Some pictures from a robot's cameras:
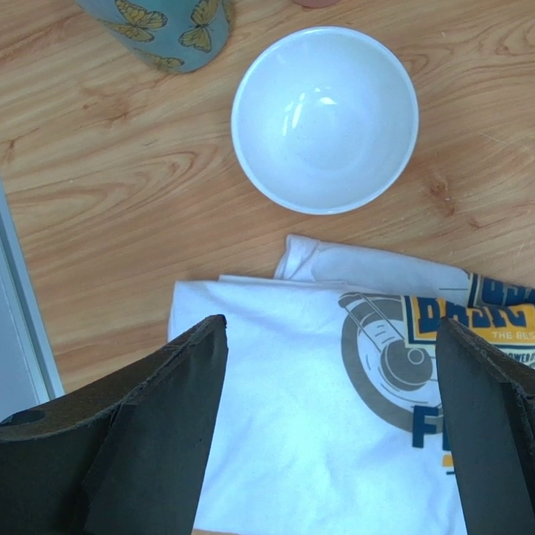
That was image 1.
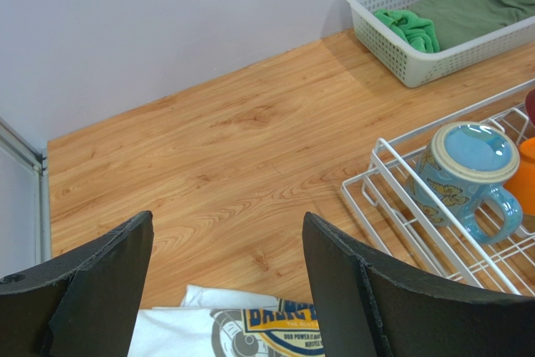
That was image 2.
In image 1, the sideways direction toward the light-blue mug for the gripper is left.
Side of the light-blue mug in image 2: right.
